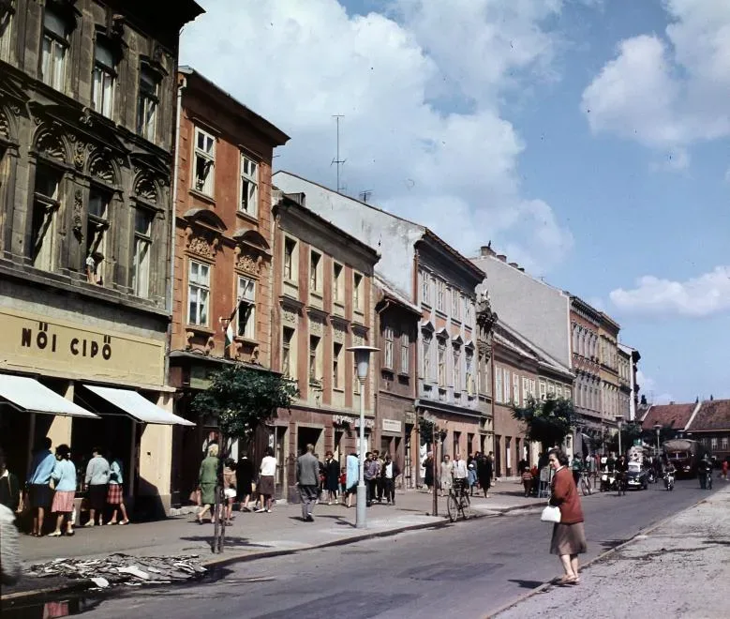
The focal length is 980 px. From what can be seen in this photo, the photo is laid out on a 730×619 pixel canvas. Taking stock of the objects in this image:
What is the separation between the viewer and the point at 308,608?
10.6m

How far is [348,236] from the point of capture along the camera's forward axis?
117 feet

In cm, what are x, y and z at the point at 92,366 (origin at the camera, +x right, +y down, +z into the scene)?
(-596, 124, 2145)

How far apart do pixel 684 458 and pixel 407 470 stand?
35802 mm

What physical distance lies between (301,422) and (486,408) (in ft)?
76.1

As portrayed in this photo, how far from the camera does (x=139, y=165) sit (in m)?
23.7

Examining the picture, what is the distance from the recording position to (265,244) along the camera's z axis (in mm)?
29703

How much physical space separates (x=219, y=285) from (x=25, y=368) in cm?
857

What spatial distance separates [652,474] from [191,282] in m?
40.2

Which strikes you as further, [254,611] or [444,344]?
[444,344]

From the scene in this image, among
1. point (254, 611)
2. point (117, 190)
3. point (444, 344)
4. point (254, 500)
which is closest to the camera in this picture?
point (254, 611)

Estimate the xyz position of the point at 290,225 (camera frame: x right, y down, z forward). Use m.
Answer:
(-2.40, -2.72, 31.78)

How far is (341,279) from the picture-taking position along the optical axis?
3591cm

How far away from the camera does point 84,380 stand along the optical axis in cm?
2098

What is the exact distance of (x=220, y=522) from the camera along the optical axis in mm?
17109

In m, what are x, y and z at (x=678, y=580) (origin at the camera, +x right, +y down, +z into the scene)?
(4.10, 3.53, 12.80)

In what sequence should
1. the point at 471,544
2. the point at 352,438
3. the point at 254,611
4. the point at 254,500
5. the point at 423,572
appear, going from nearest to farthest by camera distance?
the point at 254,611, the point at 423,572, the point at 471,544, the point at 254,500, the point at 352,438

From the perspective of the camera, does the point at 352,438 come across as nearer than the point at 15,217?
No

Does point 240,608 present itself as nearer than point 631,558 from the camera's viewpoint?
Yes

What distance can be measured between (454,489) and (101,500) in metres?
9.28

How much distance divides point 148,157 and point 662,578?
1605 centimetres

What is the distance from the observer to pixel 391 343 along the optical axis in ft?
132

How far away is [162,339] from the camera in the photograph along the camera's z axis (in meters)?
24.4
